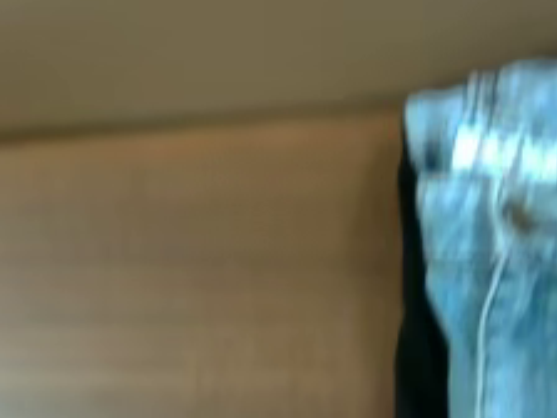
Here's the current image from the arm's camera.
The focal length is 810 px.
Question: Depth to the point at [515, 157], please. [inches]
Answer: Its depth is about 15.4in.

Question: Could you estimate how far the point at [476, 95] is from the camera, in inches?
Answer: Depth: 17.5in.

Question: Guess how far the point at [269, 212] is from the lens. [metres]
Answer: The camera is 0.486m from the point at [269, 212].

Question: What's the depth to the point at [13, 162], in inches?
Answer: About 21.4in.

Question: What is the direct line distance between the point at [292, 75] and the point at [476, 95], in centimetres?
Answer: About 10.4cm.

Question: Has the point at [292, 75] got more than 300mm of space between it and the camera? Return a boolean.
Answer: True

